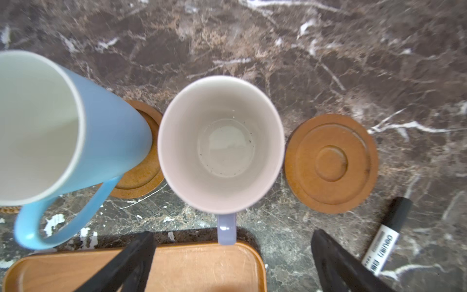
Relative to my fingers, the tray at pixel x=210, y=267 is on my left.
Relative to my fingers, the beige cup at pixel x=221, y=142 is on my left.
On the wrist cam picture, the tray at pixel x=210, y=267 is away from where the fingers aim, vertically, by 123 mm down.
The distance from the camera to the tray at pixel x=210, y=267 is 199 mm.
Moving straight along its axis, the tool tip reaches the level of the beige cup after 117 mm.
